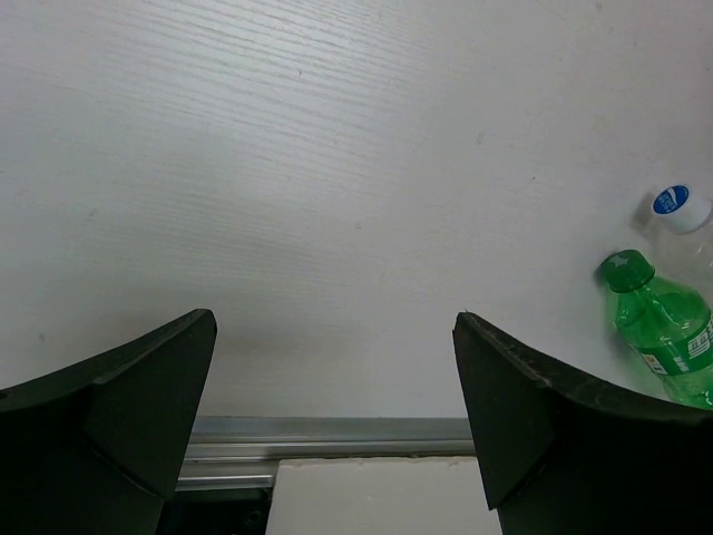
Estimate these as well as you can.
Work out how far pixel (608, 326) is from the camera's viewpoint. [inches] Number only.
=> 14.2
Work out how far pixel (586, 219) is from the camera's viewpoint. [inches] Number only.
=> 12.8
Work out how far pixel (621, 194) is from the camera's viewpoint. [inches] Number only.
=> 13.0
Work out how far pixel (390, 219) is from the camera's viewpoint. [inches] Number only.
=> 10.9
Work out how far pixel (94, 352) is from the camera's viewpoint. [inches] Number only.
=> 9.5
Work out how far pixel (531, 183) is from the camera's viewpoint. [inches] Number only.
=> 11.9
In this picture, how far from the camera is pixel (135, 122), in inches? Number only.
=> 8.7
